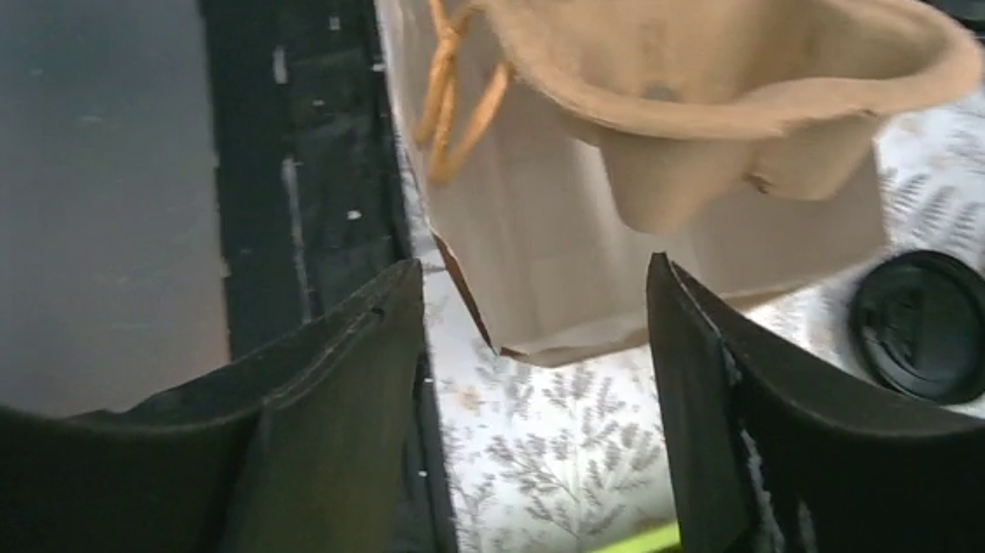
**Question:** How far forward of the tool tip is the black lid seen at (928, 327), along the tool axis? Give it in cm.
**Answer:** 12.0 centimeters in the pointing direction.

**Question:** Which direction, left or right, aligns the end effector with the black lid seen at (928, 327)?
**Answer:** From what I can see, right.

